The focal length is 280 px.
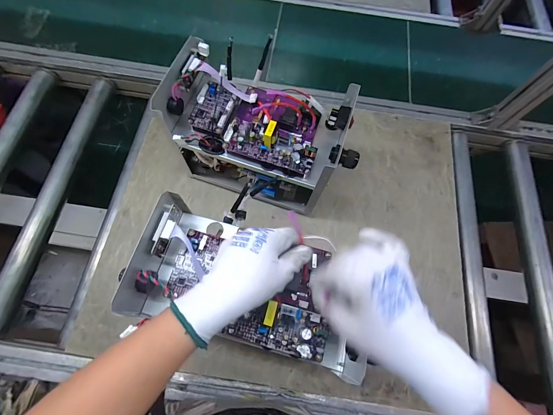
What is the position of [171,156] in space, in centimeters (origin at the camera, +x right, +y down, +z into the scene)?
(-22.5, -10.9, 60.0)

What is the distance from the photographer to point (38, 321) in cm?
110.2

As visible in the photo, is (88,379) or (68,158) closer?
(88,379)

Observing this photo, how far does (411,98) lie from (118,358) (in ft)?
2.558

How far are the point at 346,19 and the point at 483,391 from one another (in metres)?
0.922

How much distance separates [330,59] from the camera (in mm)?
761

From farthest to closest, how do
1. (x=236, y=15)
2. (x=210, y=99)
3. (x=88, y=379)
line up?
(x=236, y=15), (x=210, y=99), (x=88, y=379)

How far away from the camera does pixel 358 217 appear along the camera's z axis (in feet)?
1.935

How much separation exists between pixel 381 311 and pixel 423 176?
1.597 feet

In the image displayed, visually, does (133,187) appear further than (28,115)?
No

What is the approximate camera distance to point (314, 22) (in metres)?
0.809

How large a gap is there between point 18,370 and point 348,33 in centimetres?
106.1

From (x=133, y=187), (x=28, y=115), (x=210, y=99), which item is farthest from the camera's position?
(x=28, y=115)

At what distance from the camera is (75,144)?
2.123 feet

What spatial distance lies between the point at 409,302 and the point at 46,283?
135.6cm

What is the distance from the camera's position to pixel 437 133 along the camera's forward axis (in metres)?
0.665

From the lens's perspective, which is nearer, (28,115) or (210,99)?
(210,99)

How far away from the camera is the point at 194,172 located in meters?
0.581

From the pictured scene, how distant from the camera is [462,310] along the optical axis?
0.529 metres

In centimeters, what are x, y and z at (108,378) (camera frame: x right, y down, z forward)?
(-13.5, 13.7, 22.5)

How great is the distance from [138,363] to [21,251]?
1.634 feet

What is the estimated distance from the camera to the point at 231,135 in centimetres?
44.4

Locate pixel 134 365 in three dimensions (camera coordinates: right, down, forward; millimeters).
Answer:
(-119, 132, 235)
